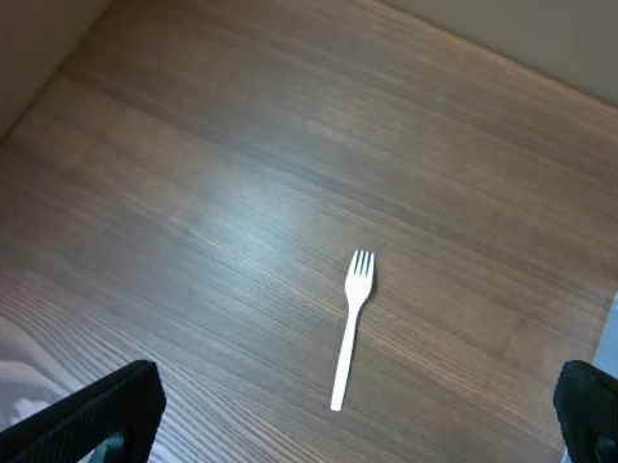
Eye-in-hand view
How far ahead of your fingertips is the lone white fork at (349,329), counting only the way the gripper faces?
28.0 cm
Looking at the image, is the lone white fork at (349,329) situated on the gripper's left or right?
Left
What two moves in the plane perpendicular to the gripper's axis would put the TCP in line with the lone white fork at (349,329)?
1.5 cm to the left; 21.5 cm down
